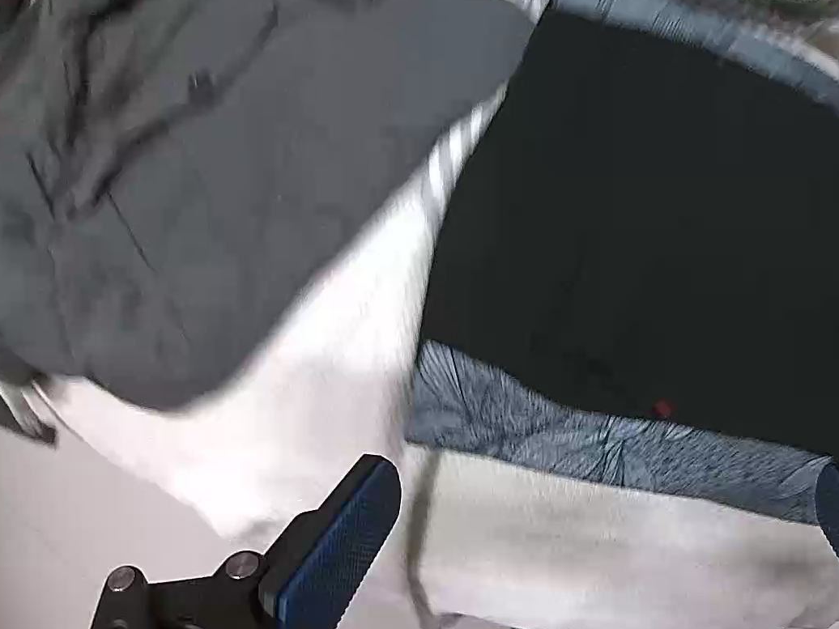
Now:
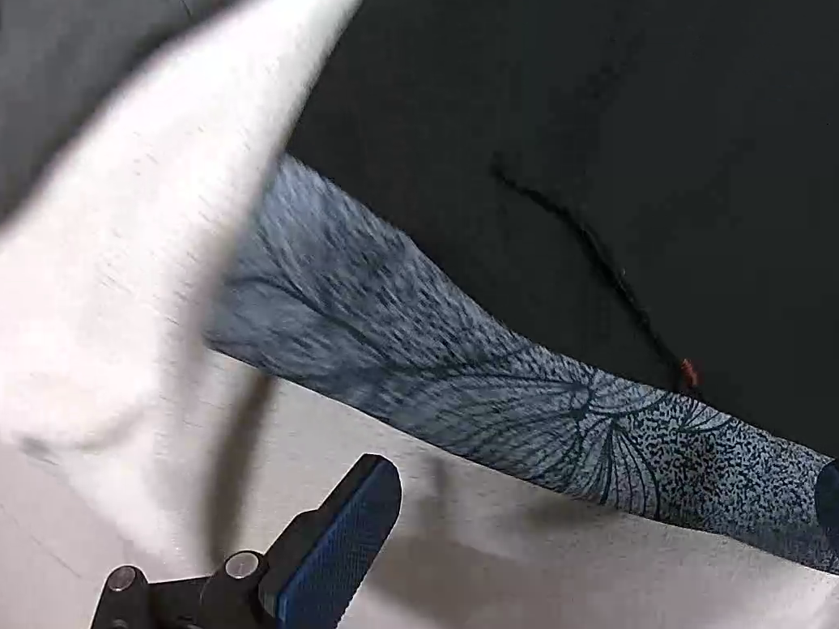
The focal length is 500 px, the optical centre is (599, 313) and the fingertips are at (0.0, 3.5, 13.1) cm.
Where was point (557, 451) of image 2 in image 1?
[593, 462]
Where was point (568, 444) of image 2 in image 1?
[598, 458]
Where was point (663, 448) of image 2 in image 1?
[653, 453]
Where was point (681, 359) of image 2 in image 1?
[656, 402]
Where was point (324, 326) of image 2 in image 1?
[469, 422]
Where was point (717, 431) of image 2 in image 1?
[683, 438]
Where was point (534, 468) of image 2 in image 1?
[582, 473]
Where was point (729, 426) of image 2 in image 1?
[691, 434]
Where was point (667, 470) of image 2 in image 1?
[657, 464]
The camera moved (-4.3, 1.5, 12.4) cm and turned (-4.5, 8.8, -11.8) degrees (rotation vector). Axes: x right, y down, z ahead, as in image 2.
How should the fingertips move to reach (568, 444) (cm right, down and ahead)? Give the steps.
In image 1: (598, 458)
Lens distortion: small
Without the rotation = (598, 458) rotated by (4.5, -8.8, 11.8) degrees = (496, 407)
Shift in x = 496 - 568 = -72 px
Pixels from centre = 496 - 599 = -103 px
Depth = (focal length × move right - pixels from centre × move ahead) / shift = (500 × (-4.3) - (-103) × 12.4) / (-72) = (-2150 - (-1277.2)) / (-72) = -872.8 / (-72) = 12.1 cm
Right of the camera = (x - centre x) × depth / focal length = (568 - 599) × 12.1 / 500 = -0.8 cm
Down from the camera = (y - centre y) × depth / focal length = (444 - 313) × 12.1 / 500 = 3.2 cm
From the fingertips = (right, down, depth) - fingertips = (-0.8, 3.2, 12.1) - (0.0, 3.5, 13.1) = (-0.8, -0.3, -1.0) cm
Is that point where the fingertips would close? yes
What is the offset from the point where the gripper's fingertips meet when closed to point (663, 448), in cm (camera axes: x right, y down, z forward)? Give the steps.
In image 1: (653, 453)
Lens distortion: small
Without the rotation = (653, 453) rotated by (4.5, -8.8, 11.8) degrees = (551, 412)
Shift in x = 551 - 663 = -112 px
Pixels from centre = 551 - 599 = -48 px
Depth = (focal length × move right - pixels from centre × move ahead) / shift = (500 × (-4.3) - (-48) × 12.4) / (-112) = (-2150 - (-595.2)) / (-112) = -1554.8 / (-112) = 13.9 cm
Right of the camera = (x - centre x) × depth / focal length = (663 - 599) × 13.9 / 500 = 1.8 cm
Down from the camera = (y - centre y) × depth / focal length = (448 - 313) × 13.9 / 500 = 3.8 cm
From the fingertips = (right, down, depth) - fingertips = (1.8, 3.8, 13.9) - (0.0, 3.5, 13.1) = (1.8, 0.3, 0.8) cm
Is that point where the fingertips would close? maybe
